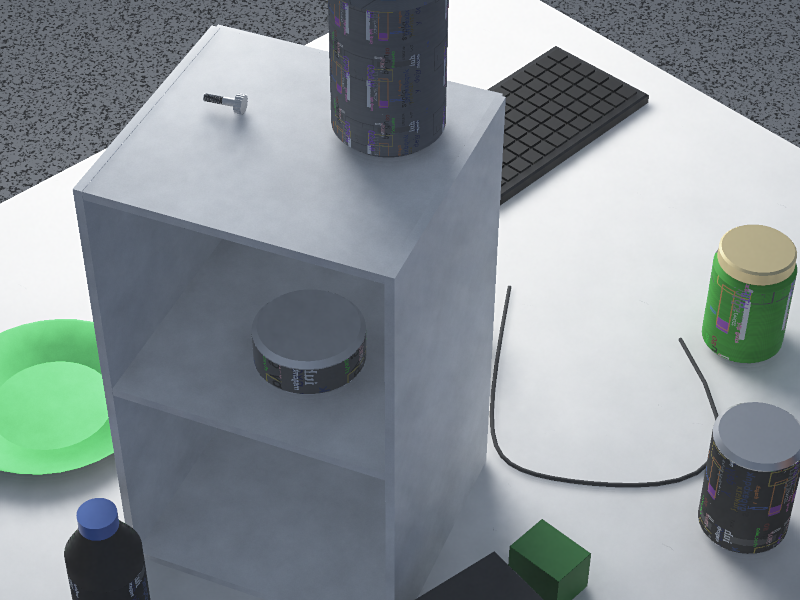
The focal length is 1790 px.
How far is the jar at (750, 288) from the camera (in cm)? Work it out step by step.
True size ≈ 12.6 cm
Edges: (739, 362), (761, 225)
Size in pixels = √((761 - 739)² + (362 - 225)²) = 139 px
Distance from the camera = focal length × true size / size in pixels = 1790 × 12.6 / 139 = 162.3 cm
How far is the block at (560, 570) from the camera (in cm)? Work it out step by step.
True size ≈ 6.4 cm
Edges: (524, 534), (581, 590)
Size in pixels = √((581 - 524)² + (590 - 534)²) = 80 px
Distance from the camera = focal length × true size / size in pixels = 1790 × 6.4 / 80 = 143.2 cm
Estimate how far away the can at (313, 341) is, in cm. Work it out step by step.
True size ≈ 8.3 cm
Edges: (252, 344), (365, 339)
Size in pixels = √((365 - 252)² + (344 - 339)²) = 113 px
Distance from the camera = focal length × true size / size in pixels = 1790 × 8.3 / 113 = 131.5 cm
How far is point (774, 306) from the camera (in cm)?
157.3
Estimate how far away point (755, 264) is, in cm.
155.6
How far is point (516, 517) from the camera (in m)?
1.492
